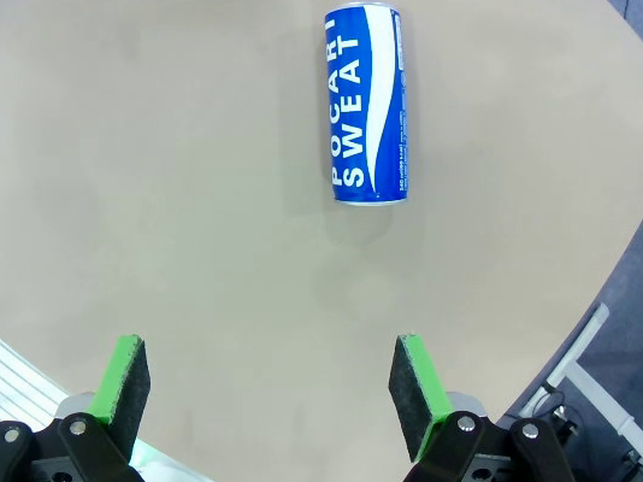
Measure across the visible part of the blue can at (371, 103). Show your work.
Physical span ≈ 4.9 cm
Endpoints: (330, 105), (405, 102)
Span in pixels = √((405 − 330)² + (105 − 102)²) = 75 px
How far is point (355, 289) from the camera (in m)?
0.337
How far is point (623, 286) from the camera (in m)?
1.111
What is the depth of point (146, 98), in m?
0.311
